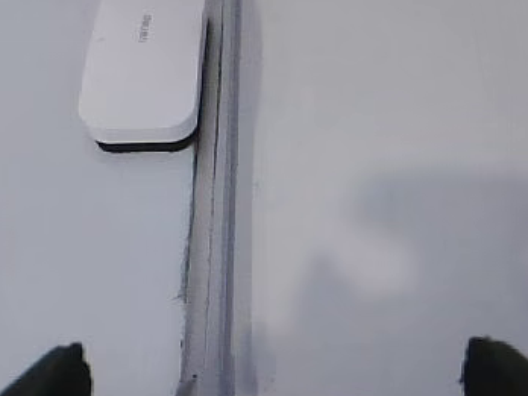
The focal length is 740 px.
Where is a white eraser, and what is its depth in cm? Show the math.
Location: (143, 67)
Opposite edges: (87, 54), (201, 63)
Apparent size = sqrt((201 - 87)^2 + (63 - 54)^2) = 114 px
Real size ≈ 6.2 cm
Depth = focal length * real size / apparent size = 740 * 6.2 / 114 = 40.2 cm
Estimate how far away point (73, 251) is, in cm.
36.8
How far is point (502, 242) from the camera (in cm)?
36.7
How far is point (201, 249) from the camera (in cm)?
36.1
